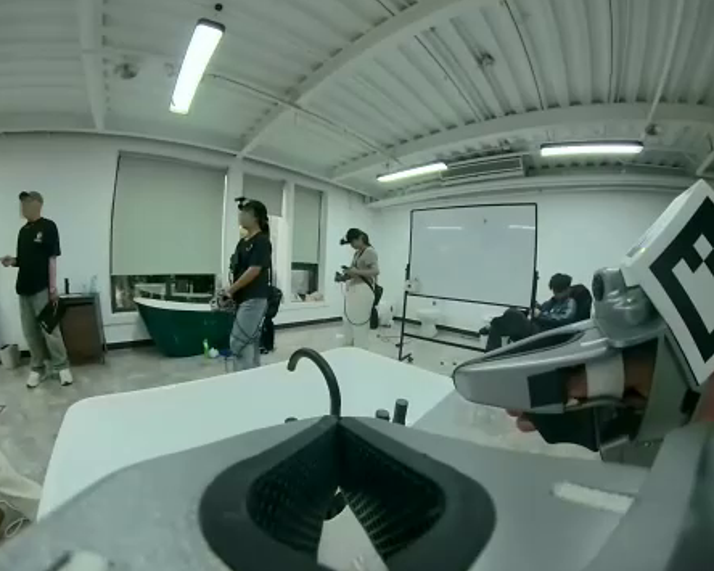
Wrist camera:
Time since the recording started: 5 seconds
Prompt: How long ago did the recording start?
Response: The recording started 5 seconds ago.

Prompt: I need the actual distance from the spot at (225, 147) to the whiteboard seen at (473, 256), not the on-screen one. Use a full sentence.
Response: The vector from the spot at (225, 147) to the whiteboard seen at (473, 256) has a length of 3.3 m.

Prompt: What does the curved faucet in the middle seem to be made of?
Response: It seems to be made of dark metal.

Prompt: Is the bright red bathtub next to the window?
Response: The bathtub by the window is dark green on the outside, not bright red.

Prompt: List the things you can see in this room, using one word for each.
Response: People, bathtub, whiteboard, lights, windows, blinds, faucet, cabinet, gripper

